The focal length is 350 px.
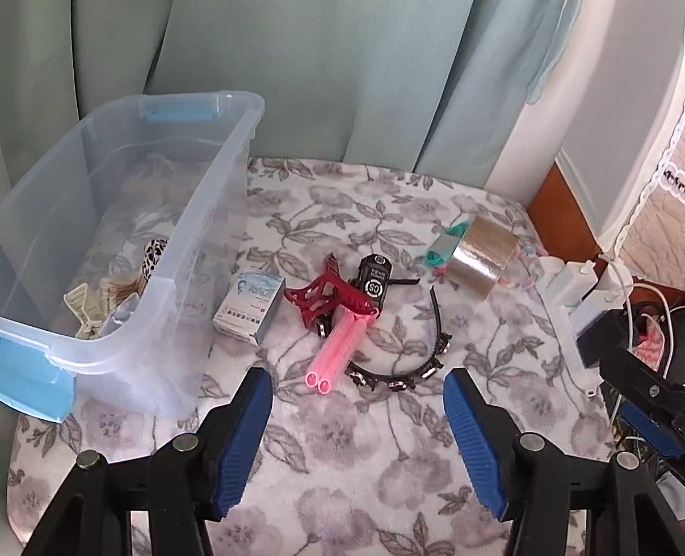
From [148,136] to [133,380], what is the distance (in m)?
0.303

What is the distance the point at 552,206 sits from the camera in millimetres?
462

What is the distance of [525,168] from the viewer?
0.516 metres

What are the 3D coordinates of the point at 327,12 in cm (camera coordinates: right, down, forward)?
(-2.1, -30.7, 31.6)

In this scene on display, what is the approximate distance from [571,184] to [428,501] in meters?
0.447

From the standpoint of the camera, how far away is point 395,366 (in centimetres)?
32.2

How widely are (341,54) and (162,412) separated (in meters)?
0.430

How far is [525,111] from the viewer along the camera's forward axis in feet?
1.449

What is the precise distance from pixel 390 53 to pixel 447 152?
187 mm

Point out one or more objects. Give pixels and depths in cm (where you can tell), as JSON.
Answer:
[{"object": "pink roller", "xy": [337, 349], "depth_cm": 29.2}, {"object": "red clip", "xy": [326, 293]}, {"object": "floral blanket", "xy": [357, 491], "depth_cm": 24.3}, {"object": "headband", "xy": [399, 384], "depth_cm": 29.8}, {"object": "small box", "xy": [249, 307], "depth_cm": 31.7}]

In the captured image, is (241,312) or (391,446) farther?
(241,312)

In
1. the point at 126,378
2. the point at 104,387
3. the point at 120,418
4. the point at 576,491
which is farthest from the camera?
the point at 120,418

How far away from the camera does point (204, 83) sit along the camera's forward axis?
370mm

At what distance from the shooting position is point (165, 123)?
331 millimetres

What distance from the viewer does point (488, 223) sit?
1.159 ft

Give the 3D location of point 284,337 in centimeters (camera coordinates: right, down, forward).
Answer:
(-5.7, 5.8, 33.0)

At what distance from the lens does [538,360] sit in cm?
34.0

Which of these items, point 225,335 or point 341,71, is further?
point 341,71
